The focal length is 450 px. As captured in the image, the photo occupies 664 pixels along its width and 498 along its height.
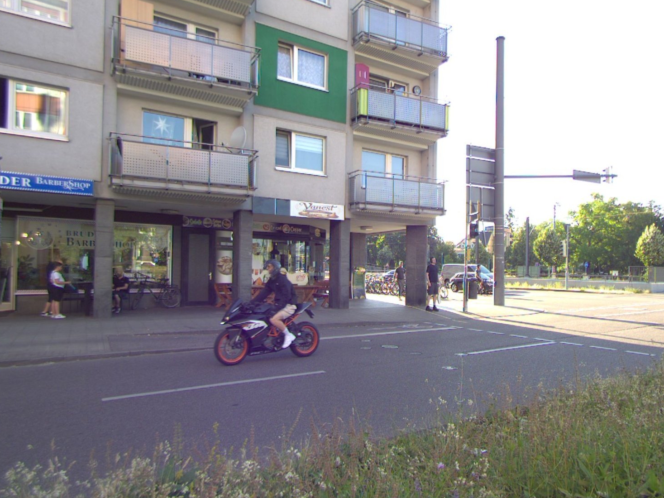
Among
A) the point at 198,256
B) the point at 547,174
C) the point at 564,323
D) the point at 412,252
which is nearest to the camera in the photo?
the point at 564,323

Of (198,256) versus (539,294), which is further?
(539,294)

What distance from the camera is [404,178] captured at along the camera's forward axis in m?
15.9

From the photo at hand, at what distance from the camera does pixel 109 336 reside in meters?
9.20

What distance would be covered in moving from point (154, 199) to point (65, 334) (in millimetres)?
4722

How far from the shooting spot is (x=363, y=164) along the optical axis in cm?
1706

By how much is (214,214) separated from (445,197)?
851cm

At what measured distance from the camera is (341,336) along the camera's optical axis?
32.3ft

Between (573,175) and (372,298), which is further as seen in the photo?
(573,175)

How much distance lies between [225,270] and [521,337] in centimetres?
1082

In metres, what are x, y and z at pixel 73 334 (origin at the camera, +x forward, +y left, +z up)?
(9.41, 5.26, -1.68)

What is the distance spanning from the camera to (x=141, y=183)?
39.4 ft

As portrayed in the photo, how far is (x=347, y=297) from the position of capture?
19328 millimetres

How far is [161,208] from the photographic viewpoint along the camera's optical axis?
14.5 m

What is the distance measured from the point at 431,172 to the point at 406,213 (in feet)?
7.24

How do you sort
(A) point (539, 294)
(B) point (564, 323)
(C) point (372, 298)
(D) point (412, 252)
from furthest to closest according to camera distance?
(A) point (539, 294) > (C) point (372, 298) > (D) point (412, 252) > (B) point (564, 323)

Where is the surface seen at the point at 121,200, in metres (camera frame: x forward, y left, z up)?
(13.46, 6.12, 1.35)

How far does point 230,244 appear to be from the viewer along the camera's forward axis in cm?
1459

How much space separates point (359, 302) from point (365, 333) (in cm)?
630

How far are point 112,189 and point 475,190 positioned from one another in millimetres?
14454

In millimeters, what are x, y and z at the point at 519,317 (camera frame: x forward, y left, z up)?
(13729, -5947, -2076)

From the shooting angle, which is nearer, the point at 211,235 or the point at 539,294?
the point at 211,235

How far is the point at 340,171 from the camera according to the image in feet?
51.2
